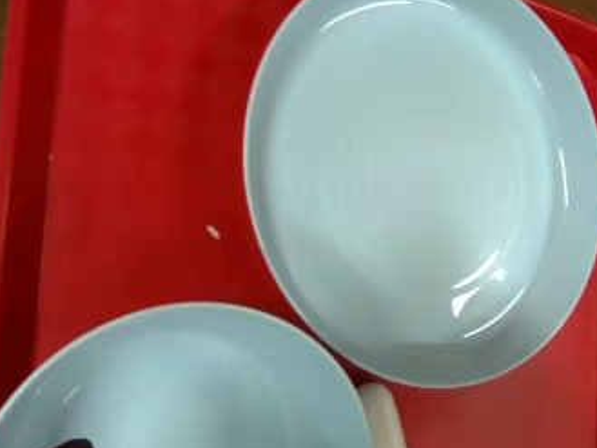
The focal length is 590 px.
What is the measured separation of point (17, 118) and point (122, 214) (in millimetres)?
45

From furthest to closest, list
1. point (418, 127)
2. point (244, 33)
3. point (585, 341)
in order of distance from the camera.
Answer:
1. point (585, 341)
2. point (418, 127)
3. point (244, 33)

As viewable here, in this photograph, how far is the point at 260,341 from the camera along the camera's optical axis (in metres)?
0.21

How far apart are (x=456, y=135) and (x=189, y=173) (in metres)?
0.13

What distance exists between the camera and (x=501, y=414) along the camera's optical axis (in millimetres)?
276

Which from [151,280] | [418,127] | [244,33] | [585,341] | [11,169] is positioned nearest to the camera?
[11,169]

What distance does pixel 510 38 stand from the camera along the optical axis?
28.2cm

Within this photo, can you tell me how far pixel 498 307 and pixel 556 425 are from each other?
0.07 m

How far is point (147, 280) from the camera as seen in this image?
227mm

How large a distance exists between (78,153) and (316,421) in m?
0.13

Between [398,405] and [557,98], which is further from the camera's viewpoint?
[557,98]

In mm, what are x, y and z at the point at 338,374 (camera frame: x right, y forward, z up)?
(14, 197, -51)

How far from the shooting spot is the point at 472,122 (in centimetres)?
28.3

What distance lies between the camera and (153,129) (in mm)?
232

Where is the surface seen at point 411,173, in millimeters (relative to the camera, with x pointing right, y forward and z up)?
(52, 268, 23)

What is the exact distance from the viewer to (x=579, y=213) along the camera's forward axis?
284mm

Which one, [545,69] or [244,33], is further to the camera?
[545,69]

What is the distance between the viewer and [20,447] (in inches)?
7.24

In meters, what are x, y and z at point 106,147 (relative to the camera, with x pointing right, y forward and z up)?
(-0.067, 0.226, 0.027)

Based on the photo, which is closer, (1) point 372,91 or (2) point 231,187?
(2) point 231,187

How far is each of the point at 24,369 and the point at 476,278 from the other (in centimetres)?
19.0

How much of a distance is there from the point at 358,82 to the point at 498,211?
94 mm

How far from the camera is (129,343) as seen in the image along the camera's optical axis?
0.21m
